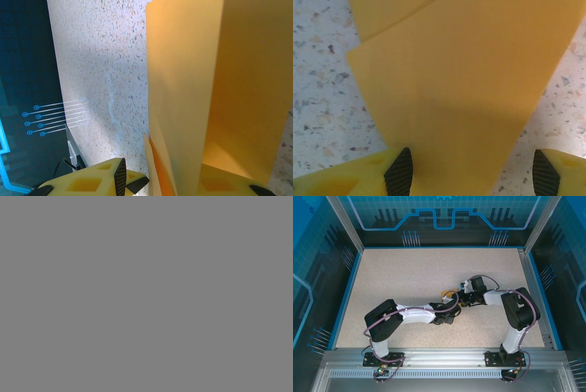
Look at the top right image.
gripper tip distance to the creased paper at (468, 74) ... 3.2 centimeters
